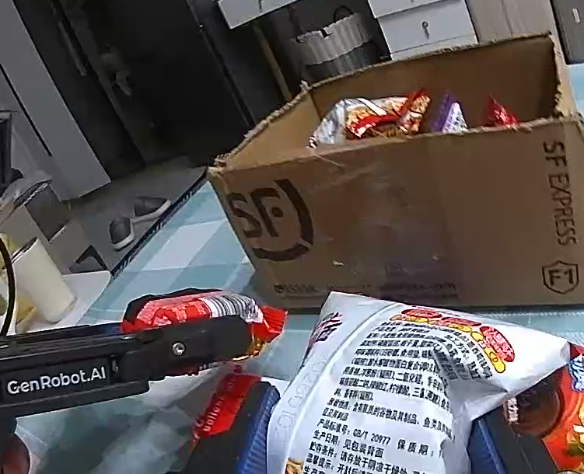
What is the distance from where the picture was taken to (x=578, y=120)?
0.503 ft

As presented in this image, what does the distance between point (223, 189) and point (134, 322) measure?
9.9 centimetres

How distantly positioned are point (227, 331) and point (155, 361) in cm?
4.1

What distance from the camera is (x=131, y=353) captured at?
0.154 meters

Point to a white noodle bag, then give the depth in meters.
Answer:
[383,440], 0.082 meters

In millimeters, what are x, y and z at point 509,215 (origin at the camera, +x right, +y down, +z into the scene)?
(93, -10, 190)

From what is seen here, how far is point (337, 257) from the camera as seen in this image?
10.06 inches

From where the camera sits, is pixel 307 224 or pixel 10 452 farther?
pixel 307 224

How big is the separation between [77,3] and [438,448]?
112.52 inches

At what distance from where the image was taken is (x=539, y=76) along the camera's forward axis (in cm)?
28.2

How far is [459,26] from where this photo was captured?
1.569 m

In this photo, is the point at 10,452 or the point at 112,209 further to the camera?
the point at 112,209

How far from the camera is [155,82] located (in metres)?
2.334

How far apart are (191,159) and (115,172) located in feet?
2.511

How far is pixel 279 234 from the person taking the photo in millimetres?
266

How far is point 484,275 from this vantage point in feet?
0.712

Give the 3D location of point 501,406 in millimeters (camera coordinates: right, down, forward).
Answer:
(42, 34, 86)

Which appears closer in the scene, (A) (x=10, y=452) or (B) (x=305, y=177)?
(A) (x=10, y=452)
